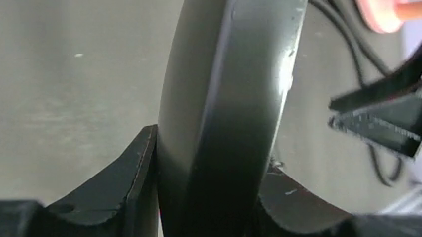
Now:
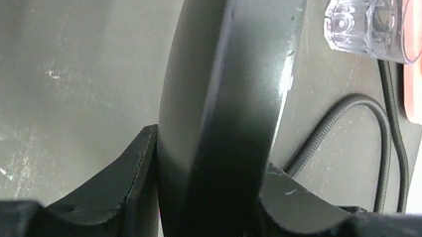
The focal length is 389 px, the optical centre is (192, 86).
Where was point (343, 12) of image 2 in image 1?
out of view
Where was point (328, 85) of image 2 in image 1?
hidden
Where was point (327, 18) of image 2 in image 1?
out of view
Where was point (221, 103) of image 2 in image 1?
moved
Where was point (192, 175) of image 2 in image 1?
on the gripper
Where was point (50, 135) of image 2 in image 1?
out of view
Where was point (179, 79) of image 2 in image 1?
on the gripper
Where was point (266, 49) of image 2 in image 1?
moved
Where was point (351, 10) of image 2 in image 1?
out of view
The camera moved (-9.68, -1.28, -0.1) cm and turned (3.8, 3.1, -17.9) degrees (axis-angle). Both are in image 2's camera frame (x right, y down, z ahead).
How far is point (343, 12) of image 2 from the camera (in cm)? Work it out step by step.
Same point in image 1: out of view, so can't triangulate
Depth by eye ≈ 43.6 cm
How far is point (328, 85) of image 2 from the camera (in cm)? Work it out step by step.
Same point in image 1: hidden, so can't triangulate
Depth by eye ≈ 47.8 cm
